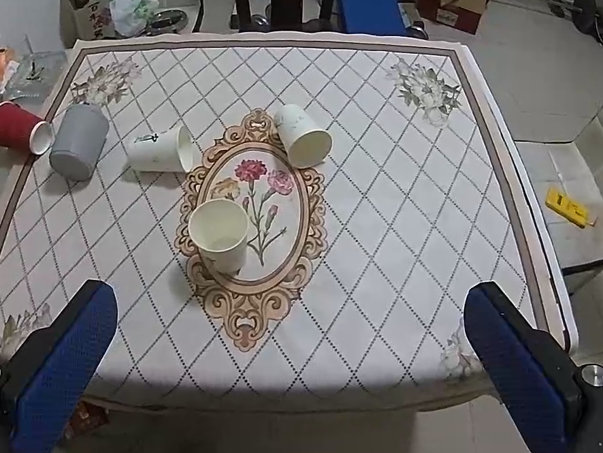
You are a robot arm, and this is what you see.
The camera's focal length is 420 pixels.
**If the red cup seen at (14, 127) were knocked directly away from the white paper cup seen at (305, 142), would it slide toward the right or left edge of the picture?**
left

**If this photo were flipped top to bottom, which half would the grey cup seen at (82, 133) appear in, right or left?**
left

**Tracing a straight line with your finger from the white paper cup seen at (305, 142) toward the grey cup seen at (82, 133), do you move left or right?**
left

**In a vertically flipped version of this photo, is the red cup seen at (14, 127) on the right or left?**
left

